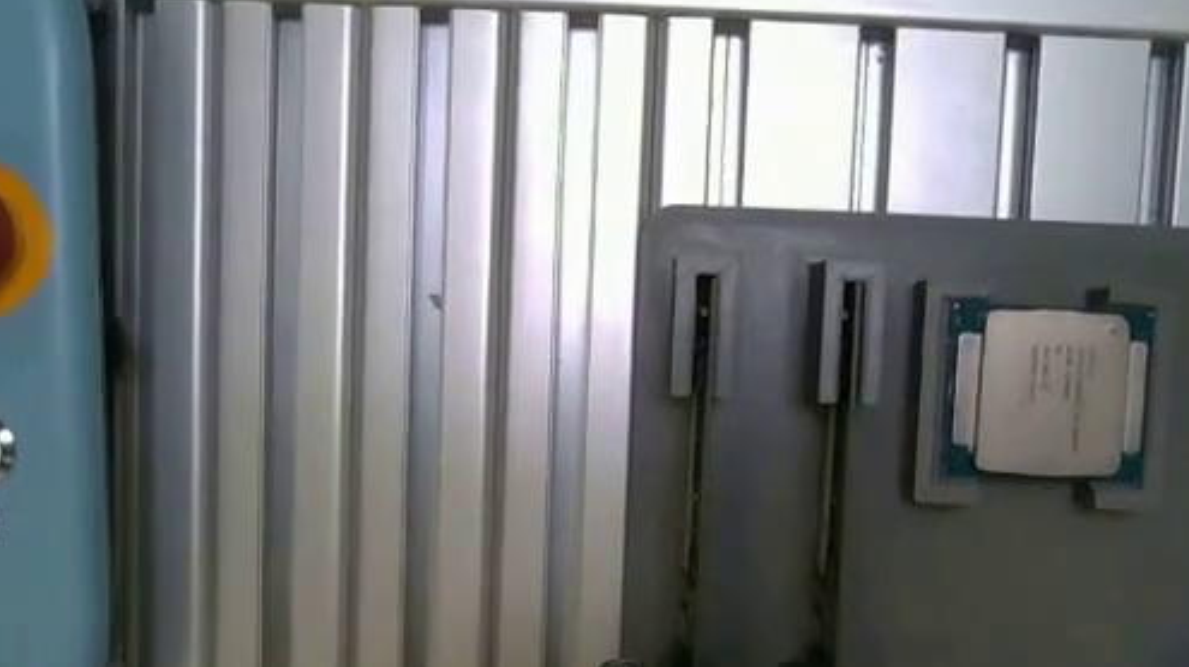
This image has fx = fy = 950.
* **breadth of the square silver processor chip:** 3.8 cm
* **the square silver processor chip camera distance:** 24.0 cm
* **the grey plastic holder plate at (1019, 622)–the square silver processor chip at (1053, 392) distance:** 6.5 cm
